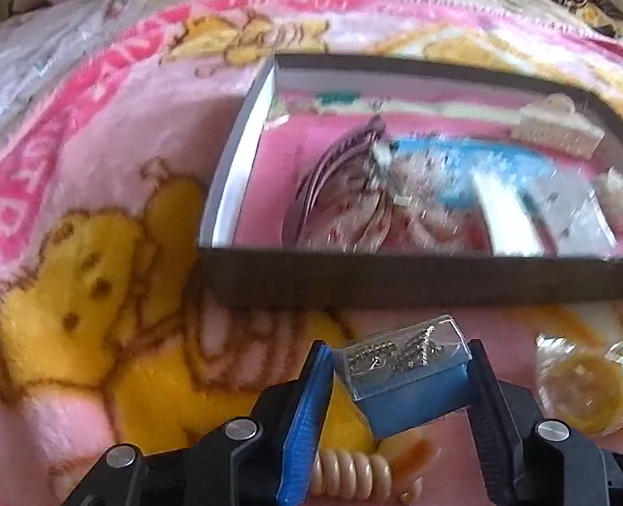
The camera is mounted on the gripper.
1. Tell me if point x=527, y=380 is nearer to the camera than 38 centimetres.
yes
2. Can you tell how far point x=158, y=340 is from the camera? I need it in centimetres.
17.2 centimetres
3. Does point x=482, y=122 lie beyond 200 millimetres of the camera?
yes
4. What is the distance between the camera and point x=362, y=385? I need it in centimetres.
9.8 centimetres
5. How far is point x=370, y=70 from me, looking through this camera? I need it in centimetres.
32.4 centimetres
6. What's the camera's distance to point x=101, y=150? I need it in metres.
0.283 metres
